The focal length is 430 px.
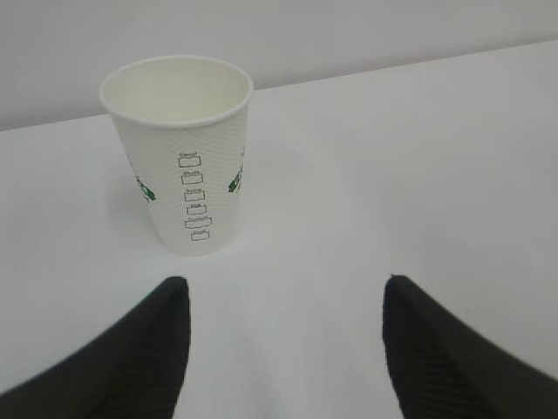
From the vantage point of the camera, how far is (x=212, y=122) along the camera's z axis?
22.6 cm

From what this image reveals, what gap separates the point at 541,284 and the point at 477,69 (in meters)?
0.36

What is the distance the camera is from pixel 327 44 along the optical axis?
0.53 metres

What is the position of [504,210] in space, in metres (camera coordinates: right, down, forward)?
(0.183, 0.013, 0.352)

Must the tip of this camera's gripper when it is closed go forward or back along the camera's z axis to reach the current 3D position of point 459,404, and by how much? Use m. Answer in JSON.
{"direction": "back", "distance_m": 0.047}

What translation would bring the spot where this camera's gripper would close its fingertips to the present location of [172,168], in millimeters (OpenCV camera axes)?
(-63, -47, 123)

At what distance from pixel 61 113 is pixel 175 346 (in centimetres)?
42.8

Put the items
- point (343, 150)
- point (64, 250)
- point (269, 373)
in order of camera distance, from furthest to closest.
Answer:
1. point (343, 150)
2. point (64, 250)
3. point (269, 373)

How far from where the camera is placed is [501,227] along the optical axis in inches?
13.25

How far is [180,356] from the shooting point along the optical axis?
0.362 ft

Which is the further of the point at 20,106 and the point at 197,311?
the point at 20,106

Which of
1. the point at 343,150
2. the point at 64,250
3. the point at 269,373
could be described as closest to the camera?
the point at 269,373

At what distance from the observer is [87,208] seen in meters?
0.34

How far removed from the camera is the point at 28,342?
25.3 cm

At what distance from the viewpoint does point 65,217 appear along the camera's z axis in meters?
0.33

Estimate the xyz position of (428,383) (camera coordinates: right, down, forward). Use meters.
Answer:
(0.030, 0.038, 0.088)

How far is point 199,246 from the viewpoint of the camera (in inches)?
11.78

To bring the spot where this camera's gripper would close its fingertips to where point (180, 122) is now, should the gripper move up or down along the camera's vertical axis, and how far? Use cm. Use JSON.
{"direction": "up", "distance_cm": 6.9}

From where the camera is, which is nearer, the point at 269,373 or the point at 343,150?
the point at 269,373

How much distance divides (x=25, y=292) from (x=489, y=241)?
0.33m

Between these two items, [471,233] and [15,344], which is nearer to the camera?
[15,344]

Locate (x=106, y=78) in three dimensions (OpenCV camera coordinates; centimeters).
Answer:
(-10.1, -6.8, 25.4)

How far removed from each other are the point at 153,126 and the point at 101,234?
138 millimetres

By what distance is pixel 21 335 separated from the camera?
25.6cm

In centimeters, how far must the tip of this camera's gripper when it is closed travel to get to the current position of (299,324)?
15.4

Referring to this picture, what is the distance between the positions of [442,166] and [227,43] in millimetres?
267

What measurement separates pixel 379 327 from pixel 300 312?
50 mm
